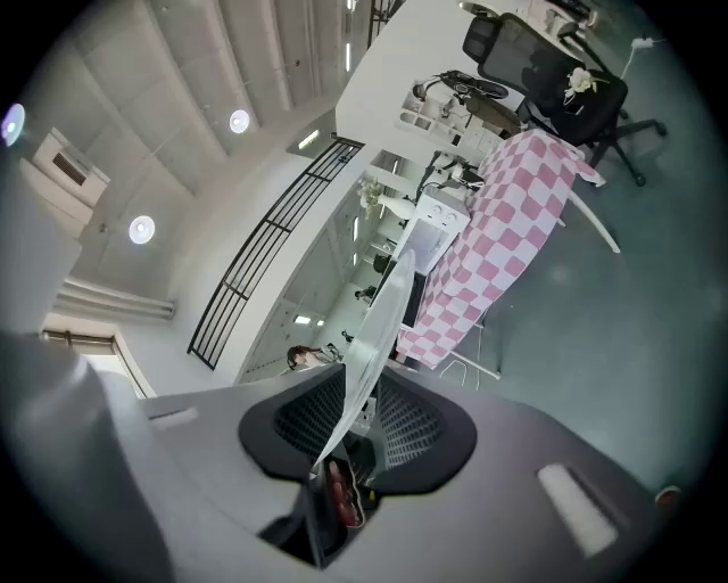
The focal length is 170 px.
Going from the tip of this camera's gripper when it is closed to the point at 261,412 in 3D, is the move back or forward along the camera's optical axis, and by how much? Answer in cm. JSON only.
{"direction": "back", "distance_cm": 5.4}

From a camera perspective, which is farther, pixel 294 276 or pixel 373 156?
pixel 373 156

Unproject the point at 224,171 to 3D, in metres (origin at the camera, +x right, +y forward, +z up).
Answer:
(-3.442, 3.083, 2.845)

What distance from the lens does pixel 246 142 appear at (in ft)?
10.799

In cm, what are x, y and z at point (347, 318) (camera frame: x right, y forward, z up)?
(-51.6, 539.6, -101.9)

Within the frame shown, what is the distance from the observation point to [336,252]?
4306mm

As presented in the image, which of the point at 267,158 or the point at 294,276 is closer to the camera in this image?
the point at 294,276

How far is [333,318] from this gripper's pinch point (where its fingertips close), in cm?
543.3

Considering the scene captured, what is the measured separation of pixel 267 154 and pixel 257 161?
0.319 metres

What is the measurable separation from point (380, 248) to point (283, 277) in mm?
3371

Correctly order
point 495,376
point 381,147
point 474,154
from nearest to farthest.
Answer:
point 495,376
point 474,154
point 381,147

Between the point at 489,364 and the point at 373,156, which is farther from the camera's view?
the point at 373,156

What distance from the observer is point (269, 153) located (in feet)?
11.052

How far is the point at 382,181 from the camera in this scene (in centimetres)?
330.4

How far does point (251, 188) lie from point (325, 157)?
187.2 centimetres

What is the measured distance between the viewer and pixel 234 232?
114.28 inches

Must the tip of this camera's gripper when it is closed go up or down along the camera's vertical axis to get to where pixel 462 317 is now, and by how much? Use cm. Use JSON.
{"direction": "down", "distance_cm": 8.5}

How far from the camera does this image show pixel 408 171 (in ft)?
13.281

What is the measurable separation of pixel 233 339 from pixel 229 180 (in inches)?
142.16

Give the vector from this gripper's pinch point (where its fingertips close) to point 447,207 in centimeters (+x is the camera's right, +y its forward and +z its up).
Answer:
(37.0, 55.8, 39.3)

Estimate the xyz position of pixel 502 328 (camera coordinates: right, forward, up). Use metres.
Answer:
(1.042, 1.071, -0.318)

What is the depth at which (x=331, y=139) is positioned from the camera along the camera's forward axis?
3770 mm

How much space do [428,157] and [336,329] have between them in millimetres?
5147

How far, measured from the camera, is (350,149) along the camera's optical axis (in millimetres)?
3624

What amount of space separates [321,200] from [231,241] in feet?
6.449

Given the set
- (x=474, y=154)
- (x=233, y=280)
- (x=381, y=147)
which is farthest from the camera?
(x=381, y=147)

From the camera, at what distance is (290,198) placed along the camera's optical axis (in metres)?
3.230
